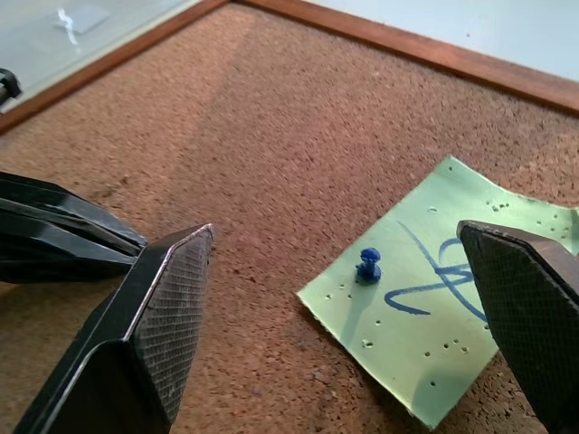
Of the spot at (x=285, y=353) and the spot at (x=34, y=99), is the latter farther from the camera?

Yes

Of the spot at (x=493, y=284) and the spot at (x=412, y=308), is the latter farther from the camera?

Yes

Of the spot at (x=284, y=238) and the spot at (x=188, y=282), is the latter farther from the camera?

No

